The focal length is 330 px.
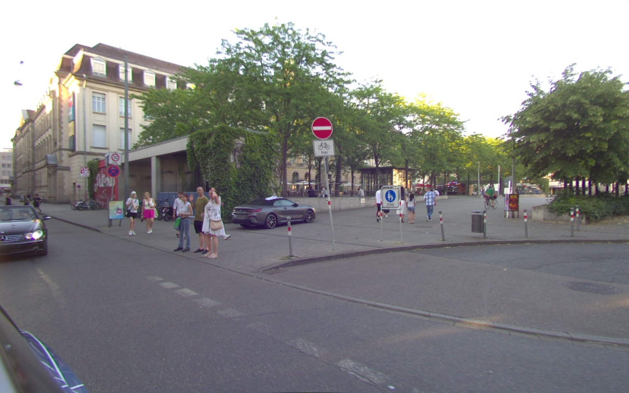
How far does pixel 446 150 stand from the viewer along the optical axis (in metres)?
42.5

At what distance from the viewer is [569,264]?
711 centimetres

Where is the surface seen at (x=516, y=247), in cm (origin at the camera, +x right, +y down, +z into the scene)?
(620, 151, 981)

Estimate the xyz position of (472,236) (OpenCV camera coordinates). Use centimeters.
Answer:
(573, 141, 1152)

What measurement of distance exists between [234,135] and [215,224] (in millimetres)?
10183

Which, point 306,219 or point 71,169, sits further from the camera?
point 71,169

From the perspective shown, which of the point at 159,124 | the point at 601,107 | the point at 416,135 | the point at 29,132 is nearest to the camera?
the point at 601,107

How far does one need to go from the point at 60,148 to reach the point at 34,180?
33190 millimetres

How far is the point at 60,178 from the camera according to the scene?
158 ft

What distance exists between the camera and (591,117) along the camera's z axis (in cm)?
1340

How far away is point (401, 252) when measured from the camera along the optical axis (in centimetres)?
913

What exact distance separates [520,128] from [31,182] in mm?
89855

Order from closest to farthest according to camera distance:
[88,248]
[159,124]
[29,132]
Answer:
[88,248]
[159,124]
[29,132]

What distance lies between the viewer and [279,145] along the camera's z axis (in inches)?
792

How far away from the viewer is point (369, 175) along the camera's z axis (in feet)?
175

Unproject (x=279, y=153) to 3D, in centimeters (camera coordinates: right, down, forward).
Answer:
(-183, -247, 1993)

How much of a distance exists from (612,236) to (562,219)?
3817mm

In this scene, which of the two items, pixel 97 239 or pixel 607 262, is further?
pixel 97 239

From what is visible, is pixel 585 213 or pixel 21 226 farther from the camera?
pixel 585 213

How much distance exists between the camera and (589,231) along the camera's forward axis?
1238 centimetres

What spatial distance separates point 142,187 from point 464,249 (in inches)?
1198

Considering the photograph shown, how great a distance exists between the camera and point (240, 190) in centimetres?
1781

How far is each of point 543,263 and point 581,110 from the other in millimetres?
10797
